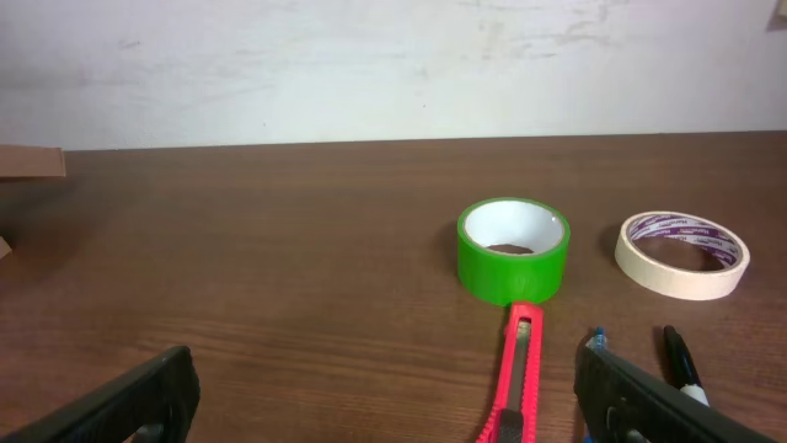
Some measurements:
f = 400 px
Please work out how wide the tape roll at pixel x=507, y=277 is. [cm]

~8.2 centimetres

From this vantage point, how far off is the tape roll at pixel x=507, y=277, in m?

~0.307 metres

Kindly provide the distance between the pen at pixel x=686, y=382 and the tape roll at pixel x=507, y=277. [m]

~0.126 metres

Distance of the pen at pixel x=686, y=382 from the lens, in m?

~0.246 metres

